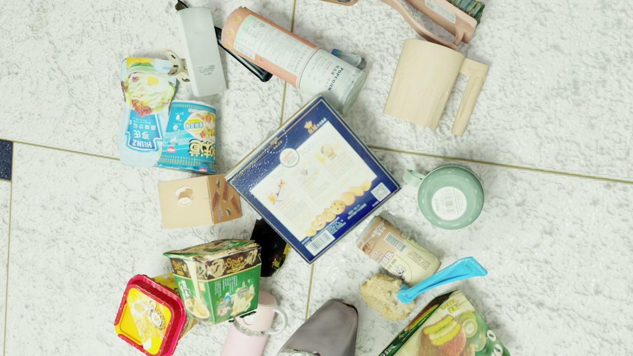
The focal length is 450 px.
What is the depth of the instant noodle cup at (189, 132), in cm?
74.1
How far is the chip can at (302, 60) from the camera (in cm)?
67.3
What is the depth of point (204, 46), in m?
0.711
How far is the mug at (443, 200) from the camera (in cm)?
61.1
